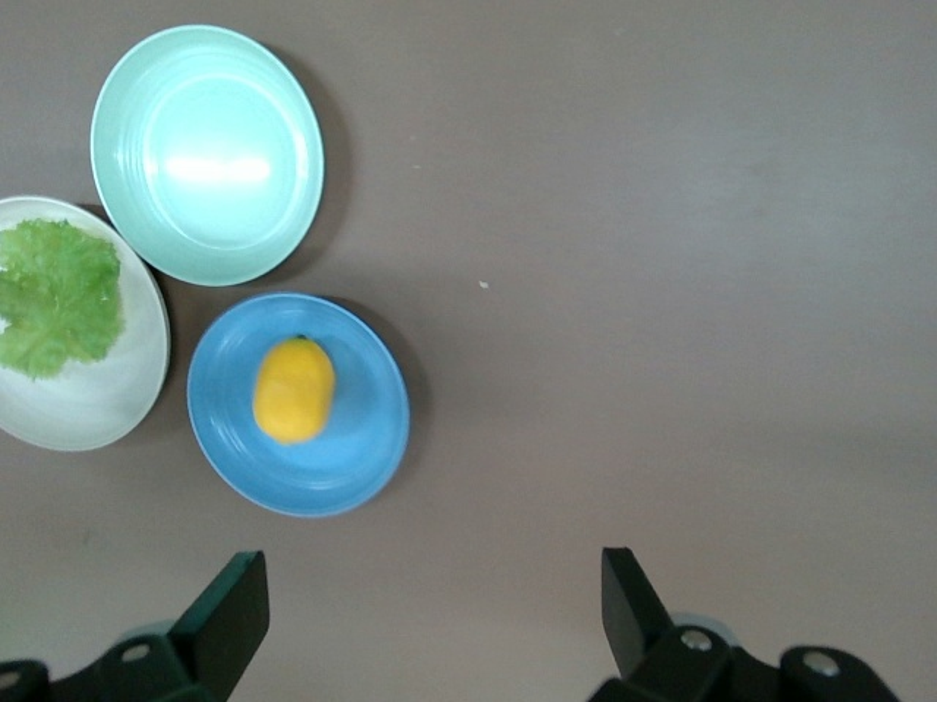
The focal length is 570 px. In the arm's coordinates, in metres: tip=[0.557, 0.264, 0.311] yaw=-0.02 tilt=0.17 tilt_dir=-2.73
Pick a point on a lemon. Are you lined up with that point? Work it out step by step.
Lemon: at (295, 388)
Spot straight below the gripper: (514, 355)
Gap right in the image ~ -0.165 m
Gap up in the image ~ -0.018 m
Image right, in the arm's axes = (cos(yaw), sin(yaw)) = (cos(-0.02), sin(-0.02)) = (1.000, -0.020)
Image up, in the arm's axes = (-sin(yaw), cos(yaw)) = (0.020, 1.000)
Move = gap right * image right + gap up * image up = -0.165 * (1.000, -0.020) + (-0.018) * (0.020, 1.000) = (-0.165, -0.015) m
New position = tip + move = (0.557, 0.264) + (-0.165, -0.015) = (0.392, 0.249) m
Length of the move = sqrt((-0.165)**2 + (-0.015)**2) = 0.166 m
Lined up (within 0.02 m)? 0.166 >= 0.02, so no
